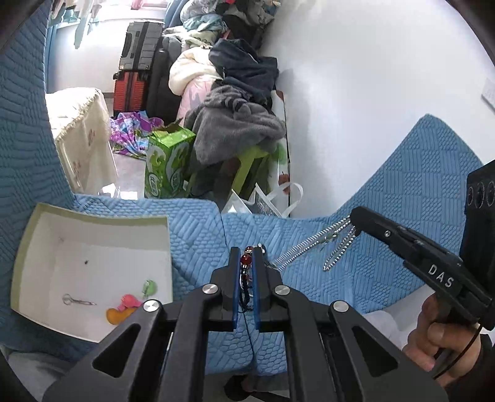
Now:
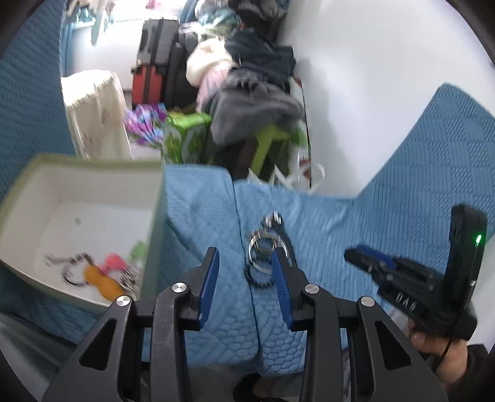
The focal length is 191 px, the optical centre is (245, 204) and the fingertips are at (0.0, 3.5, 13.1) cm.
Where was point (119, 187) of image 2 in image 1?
[125, 235]
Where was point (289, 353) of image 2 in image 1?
[277, 358]
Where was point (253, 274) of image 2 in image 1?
[244, 299]
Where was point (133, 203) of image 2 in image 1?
[138, 245]
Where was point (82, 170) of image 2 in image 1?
[88, 221]
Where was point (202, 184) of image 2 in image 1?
[194, 220]
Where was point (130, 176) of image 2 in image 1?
[135, 228]
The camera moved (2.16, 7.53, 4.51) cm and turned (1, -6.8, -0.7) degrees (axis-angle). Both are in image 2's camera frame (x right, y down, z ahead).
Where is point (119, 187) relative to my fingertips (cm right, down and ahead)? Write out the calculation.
In image 1: (125, 235)
Lens distortion: too large to triangulate
Depth by eye: about 22.7 cm
Right of the camera: about -17.7 cm
Down from the camera: about -2.3 cm
Offset = (right, down, depth) - fingertips = (-17.7, -2.3, 22.7) - (0.0, 3.5, 13.1) = (-17.7, -5.8, 9.6) cm
Between the fingers? no
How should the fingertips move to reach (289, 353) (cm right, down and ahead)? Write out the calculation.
In image 1: (277, 358)
Lens distortion: too large to triangulate
Depth by eye: about 19.2 cm
Right of the camera: about 5.9 cm
Down from the camera: about 20.1 cm
Offset = (right, down, depth) - fingertips = (5.9, 20.1, 19.2) - (0.0, 3.5, 13.1) = (5.9, 16.6, 6.1) cm
Between the fingers? no
